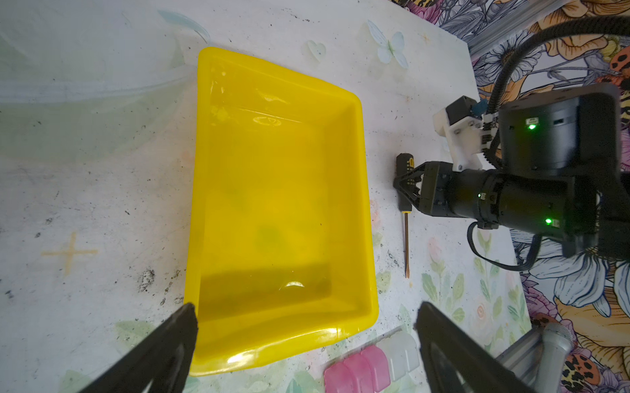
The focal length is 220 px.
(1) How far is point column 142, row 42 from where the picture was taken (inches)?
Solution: 8.9 in or so.
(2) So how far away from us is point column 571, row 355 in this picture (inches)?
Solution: 21.0 in, roughly.
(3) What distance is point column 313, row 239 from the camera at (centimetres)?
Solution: Estimated at 28.2 cm.
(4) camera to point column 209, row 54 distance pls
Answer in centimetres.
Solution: Estimated at 18.7 cm.
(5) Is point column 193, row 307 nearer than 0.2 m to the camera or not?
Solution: Yes.
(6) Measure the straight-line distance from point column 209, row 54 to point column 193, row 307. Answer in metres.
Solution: Estimated: 0.187 m.
